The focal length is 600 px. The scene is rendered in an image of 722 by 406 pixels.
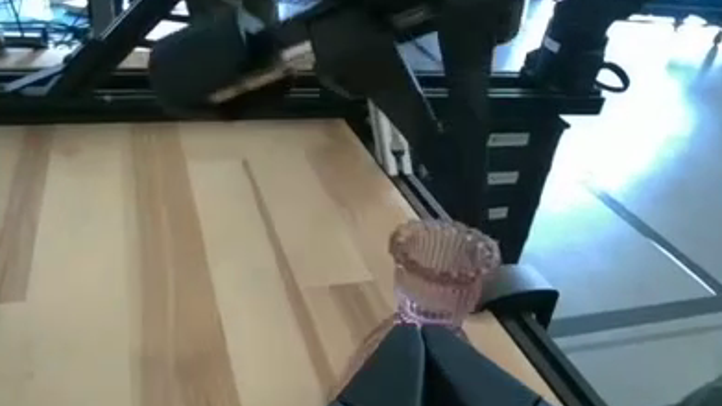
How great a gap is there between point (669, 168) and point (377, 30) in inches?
116.37

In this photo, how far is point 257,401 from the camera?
0.258 m

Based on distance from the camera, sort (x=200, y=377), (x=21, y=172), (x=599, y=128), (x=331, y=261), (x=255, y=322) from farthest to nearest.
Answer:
(x=599, y=128) → (x=21, y=172) → (x=331, y=261) → (x=255, y=322) → (x=200, y=377)

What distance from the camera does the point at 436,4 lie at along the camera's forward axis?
0.194 metres

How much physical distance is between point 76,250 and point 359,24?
0.765 ft

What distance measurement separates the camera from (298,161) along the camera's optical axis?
1.545 ft

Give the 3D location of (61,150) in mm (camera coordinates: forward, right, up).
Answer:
(443, -219, 38)

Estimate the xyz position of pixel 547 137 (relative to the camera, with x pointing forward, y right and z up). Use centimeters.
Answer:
(62.4, 19.3, 6.7)

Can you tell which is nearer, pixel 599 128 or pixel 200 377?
pixel 200 377

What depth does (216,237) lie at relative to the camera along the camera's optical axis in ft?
1.202

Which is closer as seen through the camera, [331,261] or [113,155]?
[331,261]

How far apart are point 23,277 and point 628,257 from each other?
2080 mm

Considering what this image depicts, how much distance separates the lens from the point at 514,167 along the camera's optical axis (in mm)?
631

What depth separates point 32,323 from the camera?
285mm

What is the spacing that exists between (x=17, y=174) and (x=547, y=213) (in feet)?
6.925

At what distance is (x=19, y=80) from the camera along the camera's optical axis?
47.4cm

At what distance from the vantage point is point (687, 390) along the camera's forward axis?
1.511 metres

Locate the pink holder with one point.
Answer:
[438, 274]
